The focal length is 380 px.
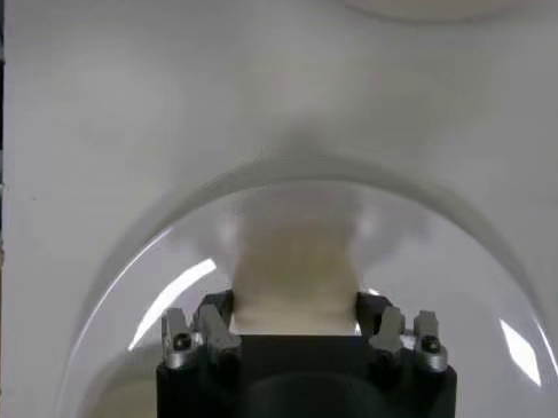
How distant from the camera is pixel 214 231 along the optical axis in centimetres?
24.6

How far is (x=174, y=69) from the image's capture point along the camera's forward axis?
10.57 inches

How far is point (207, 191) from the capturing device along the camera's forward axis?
26.3 centimetres

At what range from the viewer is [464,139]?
26.4 cm

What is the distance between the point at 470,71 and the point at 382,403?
0.238m

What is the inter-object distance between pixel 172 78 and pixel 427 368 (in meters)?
0.239

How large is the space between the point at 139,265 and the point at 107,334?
0.051m

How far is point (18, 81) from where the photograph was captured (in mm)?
268

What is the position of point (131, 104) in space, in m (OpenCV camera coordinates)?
(-0.106, -0.075, 0.267)

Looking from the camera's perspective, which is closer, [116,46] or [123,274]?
[123,274]

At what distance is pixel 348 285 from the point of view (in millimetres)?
246

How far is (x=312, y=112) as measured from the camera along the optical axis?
266mm

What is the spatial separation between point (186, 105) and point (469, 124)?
0.200 metres

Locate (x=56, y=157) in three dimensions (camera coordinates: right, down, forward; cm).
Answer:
(-15.9, -3.7, 26.5)

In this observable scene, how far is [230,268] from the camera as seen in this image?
9.82 inches

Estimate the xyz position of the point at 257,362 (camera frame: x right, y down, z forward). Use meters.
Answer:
(-0.009, 0.061, 0.148)

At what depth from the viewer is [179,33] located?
270mm

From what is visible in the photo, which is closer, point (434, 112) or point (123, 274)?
point (123, 274)

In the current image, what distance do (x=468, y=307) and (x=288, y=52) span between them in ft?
0.705

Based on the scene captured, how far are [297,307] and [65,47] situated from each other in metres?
0.248
